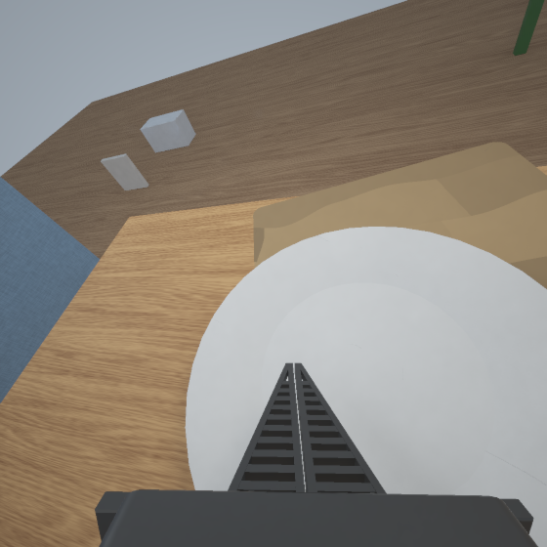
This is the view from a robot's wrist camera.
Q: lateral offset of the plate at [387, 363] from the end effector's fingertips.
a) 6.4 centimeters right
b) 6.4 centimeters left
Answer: a)
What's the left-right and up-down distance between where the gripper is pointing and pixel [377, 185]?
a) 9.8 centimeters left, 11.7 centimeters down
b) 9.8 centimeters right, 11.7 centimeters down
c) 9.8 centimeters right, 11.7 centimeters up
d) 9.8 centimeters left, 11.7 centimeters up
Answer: c)
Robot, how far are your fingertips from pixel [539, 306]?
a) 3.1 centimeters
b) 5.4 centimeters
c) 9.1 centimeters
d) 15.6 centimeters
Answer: d)
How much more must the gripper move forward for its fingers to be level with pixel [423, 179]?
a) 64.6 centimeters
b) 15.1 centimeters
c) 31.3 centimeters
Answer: b)
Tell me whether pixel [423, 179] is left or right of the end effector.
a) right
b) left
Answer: a)
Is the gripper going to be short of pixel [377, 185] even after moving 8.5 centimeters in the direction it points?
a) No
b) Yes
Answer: b)
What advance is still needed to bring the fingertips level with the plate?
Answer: 1.5 centimeters.
